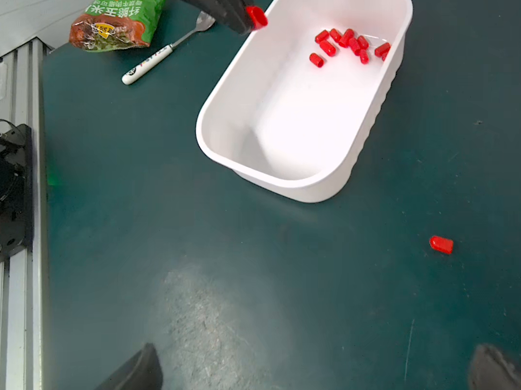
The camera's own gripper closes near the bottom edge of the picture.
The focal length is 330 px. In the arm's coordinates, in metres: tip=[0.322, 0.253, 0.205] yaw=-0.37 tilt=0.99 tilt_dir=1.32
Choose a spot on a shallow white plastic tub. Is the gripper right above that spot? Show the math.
Shallow white plastic tub: pixel (288, 116)
Spot straight below the gripper: (354, 379)
Gap right in the image ≈ -0.065 m
Gap up in the image ≈ 0.263 m
Image right, in the arm's axes = (cos(yaw), sin(yaw)) = (cos(-0.37), sin(-0.37)) = (0.932, -0.362)
Image up, in the arm's axes = (-sin(yaw), cos(yaw)) = (0.362, 0.932)
Move = gap right × image right + gap up × image up = -0.065 × (0.932, -0.362) + 0.263 × (0.362, 0.932) = (0.035, 0.269) m
Target = tip + move = (0.322, 0.253) + (0.035, 0.269) = (0.357, 0.522) m
Length of the move = √(0.035² + 0.269²) = 0.271 m
Lined up (within 0.02 m)? 0.271 ≥ 0.02, so no
